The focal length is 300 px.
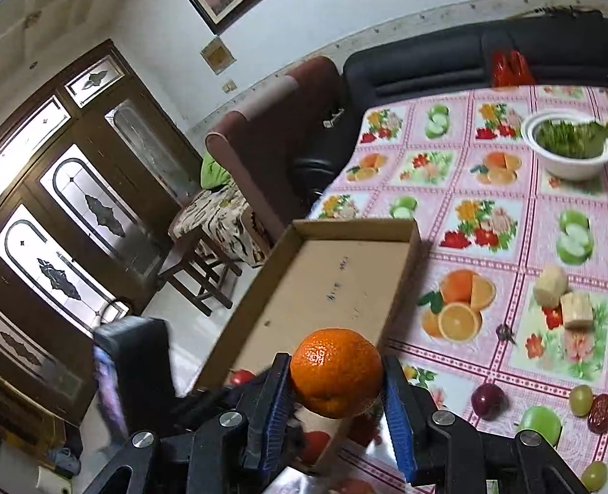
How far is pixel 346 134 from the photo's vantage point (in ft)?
4.820

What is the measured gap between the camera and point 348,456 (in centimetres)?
22.2

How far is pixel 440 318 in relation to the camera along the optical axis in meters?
0.277

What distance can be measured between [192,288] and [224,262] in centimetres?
45.9

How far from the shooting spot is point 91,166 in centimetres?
237.3

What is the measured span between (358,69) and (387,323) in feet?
5.330

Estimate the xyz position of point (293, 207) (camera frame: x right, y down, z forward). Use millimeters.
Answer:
(-56, -214, 1628)

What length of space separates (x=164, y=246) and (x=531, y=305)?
10.942 ft

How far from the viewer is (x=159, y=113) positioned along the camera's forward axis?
9.398ft

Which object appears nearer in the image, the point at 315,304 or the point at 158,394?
the point at 158,394

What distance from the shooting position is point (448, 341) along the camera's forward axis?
0.255 metres

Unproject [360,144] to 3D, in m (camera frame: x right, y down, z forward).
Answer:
(0.115, -0.220, 0.607)

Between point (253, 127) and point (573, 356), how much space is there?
145.7 cm

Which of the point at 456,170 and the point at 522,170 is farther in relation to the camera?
the point at 456,170

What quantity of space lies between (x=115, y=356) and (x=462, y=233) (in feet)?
1.206

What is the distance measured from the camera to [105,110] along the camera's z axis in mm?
2407

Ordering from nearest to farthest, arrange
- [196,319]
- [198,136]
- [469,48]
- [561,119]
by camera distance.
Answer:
[561,119] → [469,48] → [196,319] → [198,136]

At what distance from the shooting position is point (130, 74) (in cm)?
253.0

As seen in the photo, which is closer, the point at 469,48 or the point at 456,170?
the point at 456,170

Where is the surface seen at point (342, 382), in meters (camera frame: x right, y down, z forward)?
(0.013, 0.046, 0.095)

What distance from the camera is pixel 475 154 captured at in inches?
16.54

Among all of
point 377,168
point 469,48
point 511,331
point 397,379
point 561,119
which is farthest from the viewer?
point 469,48

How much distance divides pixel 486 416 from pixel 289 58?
2290 millimetres
